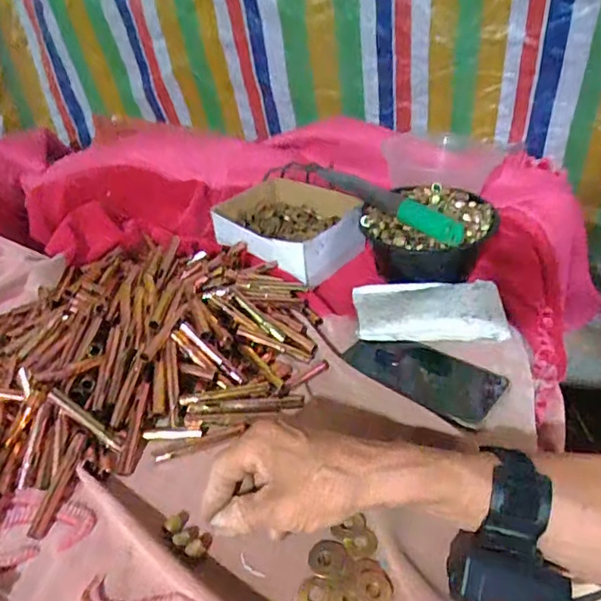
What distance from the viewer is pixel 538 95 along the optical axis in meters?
0.871

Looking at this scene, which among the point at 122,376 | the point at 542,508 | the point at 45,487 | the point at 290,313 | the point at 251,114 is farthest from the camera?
the point at 251,114

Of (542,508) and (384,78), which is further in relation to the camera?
(384,78)

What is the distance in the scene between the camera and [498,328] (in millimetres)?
560

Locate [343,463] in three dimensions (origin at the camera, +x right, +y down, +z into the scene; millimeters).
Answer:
(28, 105, 342)

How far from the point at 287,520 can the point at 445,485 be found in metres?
0.104

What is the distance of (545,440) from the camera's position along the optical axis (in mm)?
492

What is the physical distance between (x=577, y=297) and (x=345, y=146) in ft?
1.502

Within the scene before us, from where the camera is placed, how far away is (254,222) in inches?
28.92

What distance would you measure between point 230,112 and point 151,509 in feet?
2.392

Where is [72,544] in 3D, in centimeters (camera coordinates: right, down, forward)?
(-17.2, 18.4, 40.0)

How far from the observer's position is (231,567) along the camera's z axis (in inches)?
15.00

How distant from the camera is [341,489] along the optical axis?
1.100 ft

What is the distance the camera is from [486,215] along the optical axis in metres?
0.637

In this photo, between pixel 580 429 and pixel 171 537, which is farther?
pixel 580 429

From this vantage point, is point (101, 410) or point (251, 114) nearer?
point (101, 410)

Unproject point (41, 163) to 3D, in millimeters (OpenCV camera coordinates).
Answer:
(-452, -239, 927)

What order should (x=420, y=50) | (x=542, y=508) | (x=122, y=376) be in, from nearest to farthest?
1. (x=542, y=508)
2. (x=122, y=376)
3. (x=420, y=50)

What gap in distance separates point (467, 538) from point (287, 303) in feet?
1.033

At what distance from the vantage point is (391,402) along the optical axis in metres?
0.477

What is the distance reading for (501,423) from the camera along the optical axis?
0.467 meters

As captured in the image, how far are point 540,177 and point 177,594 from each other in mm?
775

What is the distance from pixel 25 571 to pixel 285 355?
0.939 feet
